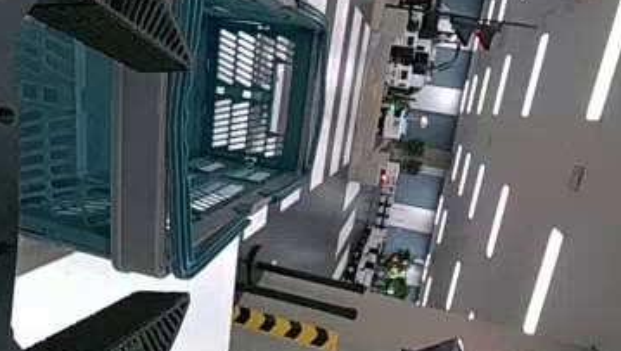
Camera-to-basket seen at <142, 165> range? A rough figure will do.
21cm
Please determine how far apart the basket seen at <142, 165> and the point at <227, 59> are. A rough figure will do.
33cm
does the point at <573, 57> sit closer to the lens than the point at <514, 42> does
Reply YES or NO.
YES
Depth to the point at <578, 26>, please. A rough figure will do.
439cm
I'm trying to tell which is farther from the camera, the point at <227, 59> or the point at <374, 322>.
the point at <374, 322>
